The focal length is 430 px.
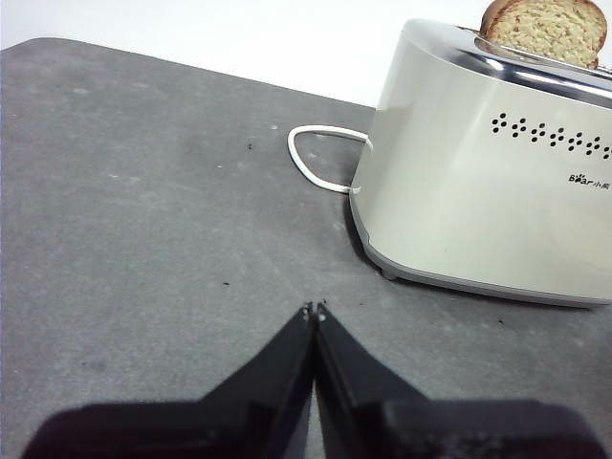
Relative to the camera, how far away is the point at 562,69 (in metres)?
0.286

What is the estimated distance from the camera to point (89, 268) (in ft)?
0.979

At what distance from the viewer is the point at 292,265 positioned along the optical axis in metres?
0.352

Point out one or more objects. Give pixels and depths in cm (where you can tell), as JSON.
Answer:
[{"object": "toaster", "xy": [479, 202], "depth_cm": 30.7}, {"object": "white power cord", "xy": [307, 171]}]

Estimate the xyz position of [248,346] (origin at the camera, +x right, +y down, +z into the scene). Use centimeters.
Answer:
(-4.1, 7.4, 27.5)

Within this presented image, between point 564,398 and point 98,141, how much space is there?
1.532ft

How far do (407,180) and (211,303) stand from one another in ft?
0.538

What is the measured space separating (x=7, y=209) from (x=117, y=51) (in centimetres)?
47.4

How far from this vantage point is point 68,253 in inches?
12.01

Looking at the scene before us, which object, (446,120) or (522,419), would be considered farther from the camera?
(446,120)

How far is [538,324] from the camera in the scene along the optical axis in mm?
362

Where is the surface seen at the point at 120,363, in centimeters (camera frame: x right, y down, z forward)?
(-10.8, 7.5, 24.5)

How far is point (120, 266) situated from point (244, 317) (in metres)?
0.097

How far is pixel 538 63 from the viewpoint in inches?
11.30

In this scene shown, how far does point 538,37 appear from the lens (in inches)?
13.59

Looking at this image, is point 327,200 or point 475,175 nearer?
point 475,175

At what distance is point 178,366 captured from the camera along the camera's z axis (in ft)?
0.826

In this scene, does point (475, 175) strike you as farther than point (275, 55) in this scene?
No
